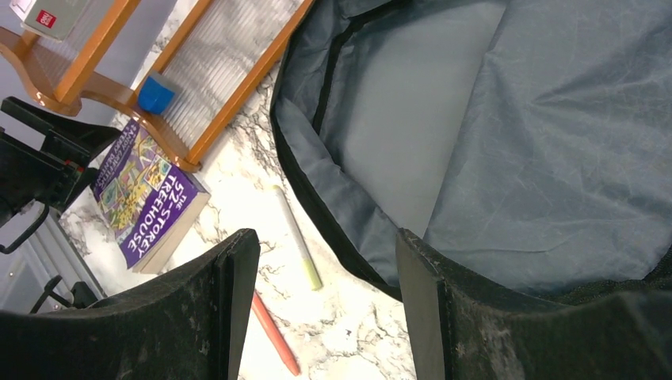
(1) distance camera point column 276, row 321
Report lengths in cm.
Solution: About 36.4 centimeters.
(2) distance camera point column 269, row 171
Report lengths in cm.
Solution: About 40.1 centimeters.
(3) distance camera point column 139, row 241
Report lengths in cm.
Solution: About 43.4 centimeters.
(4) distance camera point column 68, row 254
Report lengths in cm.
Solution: About 55.3 centimeters.
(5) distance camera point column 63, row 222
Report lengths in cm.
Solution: About 57.6 centimeters.
